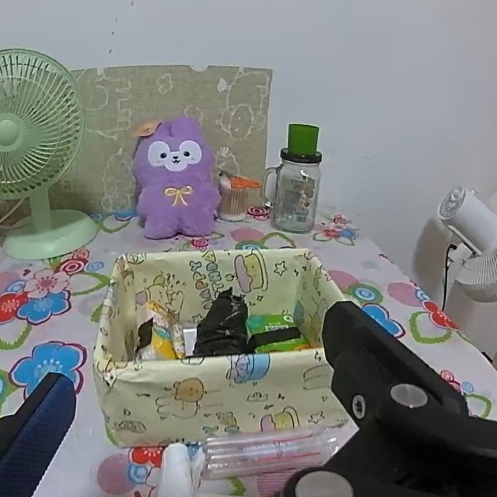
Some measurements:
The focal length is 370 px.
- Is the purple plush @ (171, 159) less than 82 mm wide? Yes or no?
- No.
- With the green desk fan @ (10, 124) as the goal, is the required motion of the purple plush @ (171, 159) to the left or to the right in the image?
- Left.
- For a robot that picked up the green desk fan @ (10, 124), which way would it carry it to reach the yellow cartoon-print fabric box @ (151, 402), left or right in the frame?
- Right.
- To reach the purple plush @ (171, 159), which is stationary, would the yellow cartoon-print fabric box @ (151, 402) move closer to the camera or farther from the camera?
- Farther.
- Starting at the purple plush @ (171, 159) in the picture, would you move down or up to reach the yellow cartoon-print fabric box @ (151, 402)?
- Down.
